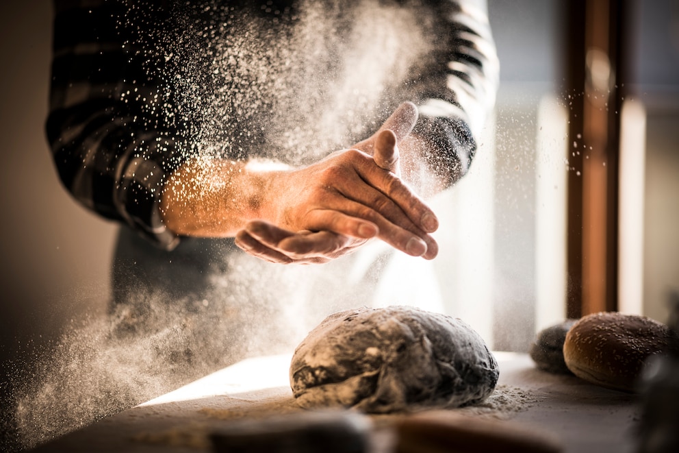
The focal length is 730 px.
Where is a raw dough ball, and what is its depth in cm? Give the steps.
Pixel: (391, 362)
Edge pixels: (292, 362), (495, 362)
Size in the image = 495 - 292 = 203 px
Real size ~ 20.5 cm
Depth = focal length * real size / size in the image = 730 * 20.5 / 203 = 73.7 cm
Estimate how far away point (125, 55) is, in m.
0.869
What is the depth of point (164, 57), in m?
0.881
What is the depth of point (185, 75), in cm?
88.6
